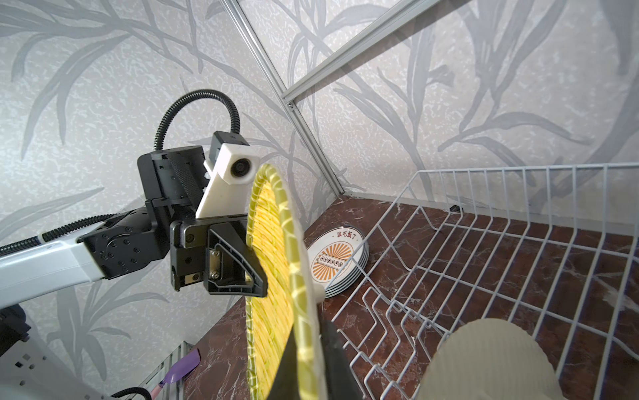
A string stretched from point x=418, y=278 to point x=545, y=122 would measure 0.305 metres.
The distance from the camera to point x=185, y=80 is 0.661 metres.
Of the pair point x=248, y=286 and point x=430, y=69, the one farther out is point x=430, y=69.
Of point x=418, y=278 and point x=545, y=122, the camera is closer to point x=545, y=122.
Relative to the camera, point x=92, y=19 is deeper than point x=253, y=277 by 0.367 metres.
